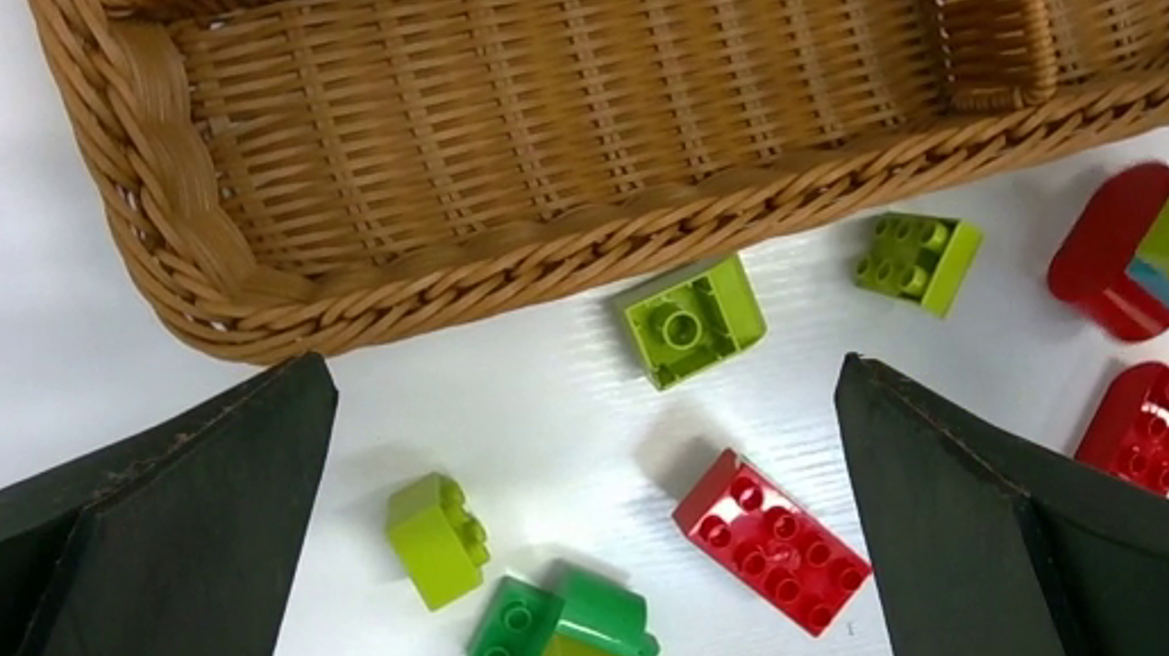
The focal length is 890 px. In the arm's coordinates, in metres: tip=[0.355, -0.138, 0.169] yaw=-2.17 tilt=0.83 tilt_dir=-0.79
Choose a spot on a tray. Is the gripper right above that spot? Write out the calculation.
Tray: at (568, 230)
Going straight down, the gripper lands at: (522, 311)
Gap right in the image ≈ 0.015 m
Gap up in the image ≈ 0.022 m
Image right, in the arm's axes = (cos(yaw), sin(yaw)) = (cos(-2.17), sin(-2.17)) = (-0.564, -0.826)
Image up, in the arm's axes = (-sin(yaw), cos(yaw)) = (0.826, -0.564)
Move = gap right * image right + gap up * image up = 0.015 * (-0.564, -0.826) + 0.022 * (0.826, -0.564) = (0.010, -0.025) m
New position = tip + move = (0.355, -0.138) + (0.010, -0.025) = (0.365, -0.163) m
Distance to move = sqrt(0.010^2 + (-0.025)^2) = 0.027 m
Lined up (within 0.02 m)? 0.027 >= 0.02, so no
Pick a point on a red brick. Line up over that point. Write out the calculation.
Red brick: at (772, 541)
Going straight down, the gripper lands at: (522, 311)
Gap right in the image ≈ 0.085 m
Gap up in the image ≈ -0.084 m
Image right, in the arm's axes = (cos(yaw), sin(yaw)) = (cos(-2.17), sin(-2.17)) = (-0.564, -0.826)
Image up, in the arm's axes = (-sin(yaw), cos(yaw)) = (0.826, -0.564)
Move = gap right * image right + gap up * image up = 0.085 * (-0.564, -0.826) + (-0.084) * (0.826, -0.564) = (-0.117, -0.023) m
New position = tip + move = (0.355, -0.138) + (-0.117, -0.023) = (0.238, -0.161) m
Distance to move = sqrt((-0.117)^2 + (-0.023)^2) = 0.119 m
Lined up already (within 0.02 m)? 0.119 >= 0.02, so no
